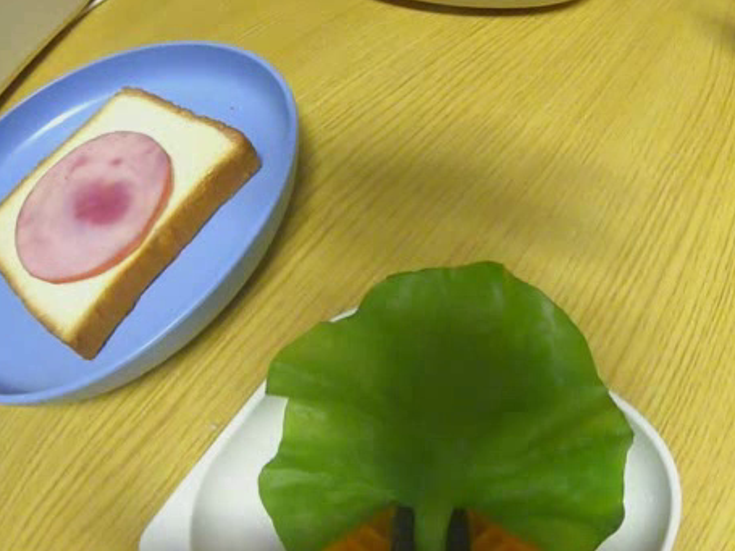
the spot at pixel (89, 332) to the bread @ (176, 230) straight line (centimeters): 5.4
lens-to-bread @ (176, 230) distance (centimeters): 19.3
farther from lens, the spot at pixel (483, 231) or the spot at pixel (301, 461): spot at pixel (483, 231)
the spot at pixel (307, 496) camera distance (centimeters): 14.2
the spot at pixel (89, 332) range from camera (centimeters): 17.6
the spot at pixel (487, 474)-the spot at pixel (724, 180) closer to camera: spot at pixel (487, 474)
